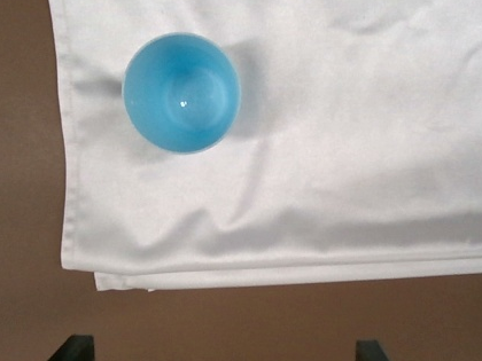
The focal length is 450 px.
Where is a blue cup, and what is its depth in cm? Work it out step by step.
Location: (183, 93)
Opposite edges: (181, 33), (181, 152)
Apparent size = 152 - 33 = 119 px
Actual size ≈ 8.6 cm
Distance from the camera = focal length * actual size / apparent size = 450 * 8.6 / 119 = 32.5 cm
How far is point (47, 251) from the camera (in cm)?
38.5
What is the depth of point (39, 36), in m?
0.356
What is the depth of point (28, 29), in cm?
35.5
